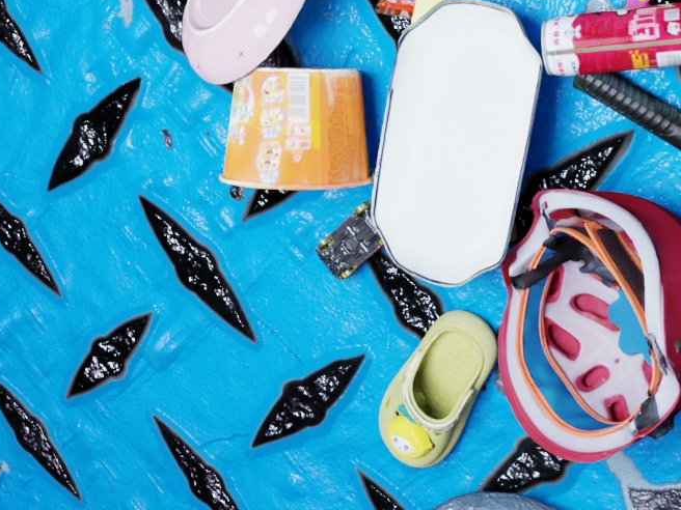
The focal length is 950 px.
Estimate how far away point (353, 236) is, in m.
0.98
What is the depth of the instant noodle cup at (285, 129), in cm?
93.2
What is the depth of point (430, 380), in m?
0.93
